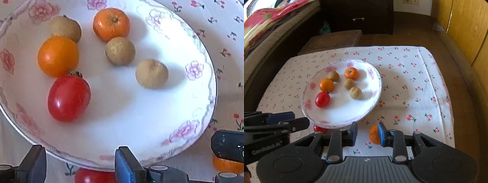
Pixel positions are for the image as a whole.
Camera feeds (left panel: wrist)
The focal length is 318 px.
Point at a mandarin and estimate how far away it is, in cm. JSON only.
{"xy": [111, 25], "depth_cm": 28.4}
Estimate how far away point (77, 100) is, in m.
0.232
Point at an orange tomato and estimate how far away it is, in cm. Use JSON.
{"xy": [58, 56], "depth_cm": 24.9}
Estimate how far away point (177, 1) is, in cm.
36.3
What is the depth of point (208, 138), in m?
0.259
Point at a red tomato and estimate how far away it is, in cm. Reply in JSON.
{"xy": [68, 98], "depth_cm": 23.0}
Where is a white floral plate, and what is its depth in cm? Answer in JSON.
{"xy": [167, 132], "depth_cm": 24.2}
